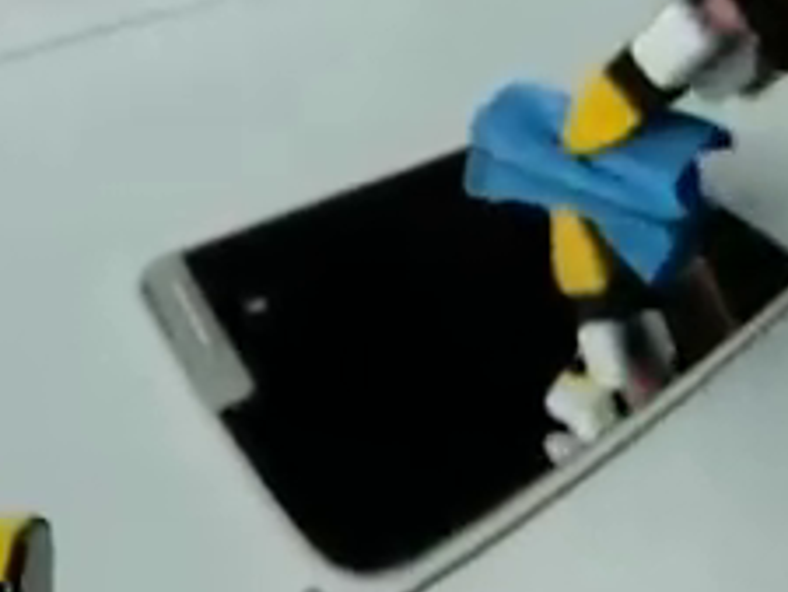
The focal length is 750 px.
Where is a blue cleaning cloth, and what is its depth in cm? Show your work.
Location: (639, 190)
Endpoints: (485, 106), (698, 212)
Span in pixels = sqrt((698 - 485)^2 + (212 - 106)^2) = 238 px
Physical span: about 10.8 cm
Distance from the camera = focal length * physical span / span in pixels = 750 * 10.8 / 238 = 34.0 cm
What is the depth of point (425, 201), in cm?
32.4
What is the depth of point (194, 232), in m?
0.31
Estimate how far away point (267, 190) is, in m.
0.33
